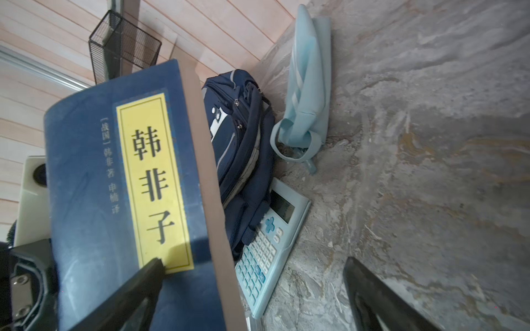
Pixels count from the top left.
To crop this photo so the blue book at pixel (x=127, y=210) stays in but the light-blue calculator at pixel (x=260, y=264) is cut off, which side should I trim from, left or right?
Right

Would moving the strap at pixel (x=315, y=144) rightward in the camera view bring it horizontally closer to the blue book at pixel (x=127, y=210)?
No

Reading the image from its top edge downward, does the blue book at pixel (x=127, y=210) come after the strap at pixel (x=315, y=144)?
Yes

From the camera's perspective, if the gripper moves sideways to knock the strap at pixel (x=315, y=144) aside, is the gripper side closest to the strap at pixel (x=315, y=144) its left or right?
Right

